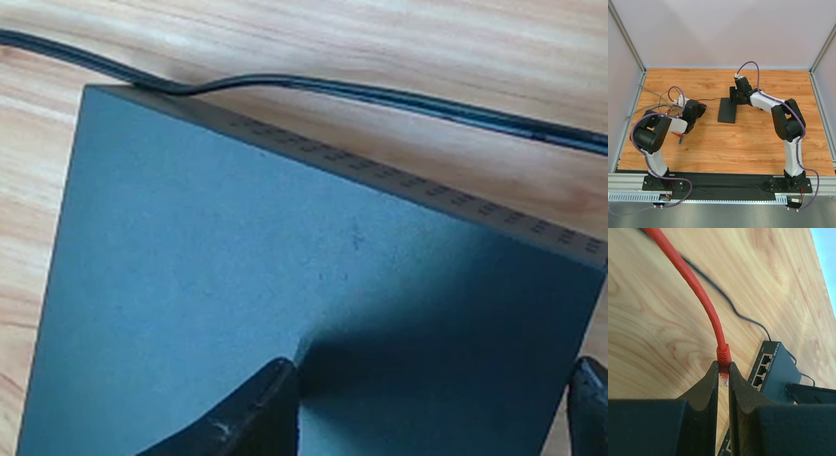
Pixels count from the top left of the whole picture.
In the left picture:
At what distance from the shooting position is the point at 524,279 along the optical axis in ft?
0.436

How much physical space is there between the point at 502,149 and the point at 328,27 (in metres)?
0.042

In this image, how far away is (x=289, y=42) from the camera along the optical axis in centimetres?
17.1

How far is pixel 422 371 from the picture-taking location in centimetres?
14.2

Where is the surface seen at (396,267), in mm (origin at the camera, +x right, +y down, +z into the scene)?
(16, 7, 141)

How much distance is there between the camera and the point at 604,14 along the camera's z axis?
0.146 meters

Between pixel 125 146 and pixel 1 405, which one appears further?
pixel 1 405

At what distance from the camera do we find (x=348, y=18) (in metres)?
0.165

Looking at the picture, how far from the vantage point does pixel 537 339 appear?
0.438ft

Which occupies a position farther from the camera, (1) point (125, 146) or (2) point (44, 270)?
(2) point (44, 270)

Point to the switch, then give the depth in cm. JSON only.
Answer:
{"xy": [300, 313], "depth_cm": 14.9}

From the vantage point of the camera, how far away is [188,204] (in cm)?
15.5

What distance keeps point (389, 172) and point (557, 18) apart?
0.042 meters

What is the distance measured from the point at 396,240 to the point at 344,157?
2.7 centimetres

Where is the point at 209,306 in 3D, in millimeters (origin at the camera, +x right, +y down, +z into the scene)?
(-16, 14, 156)

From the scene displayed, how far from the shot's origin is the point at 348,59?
0.546 ft

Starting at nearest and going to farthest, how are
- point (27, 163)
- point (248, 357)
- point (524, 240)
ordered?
point (524, 240) → point (248, 357) → point (27, 163)
